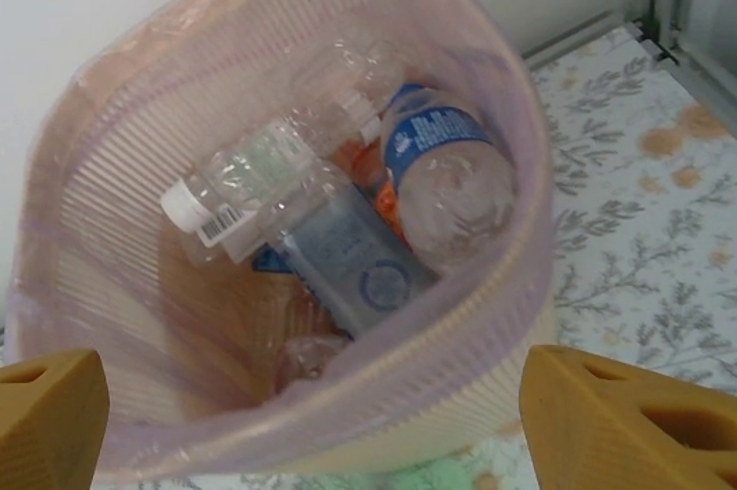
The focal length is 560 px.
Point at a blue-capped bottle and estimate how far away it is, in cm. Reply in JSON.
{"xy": [454, 182], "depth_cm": 25.2}
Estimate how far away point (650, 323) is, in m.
0.401
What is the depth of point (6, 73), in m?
0.476
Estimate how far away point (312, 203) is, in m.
0.310
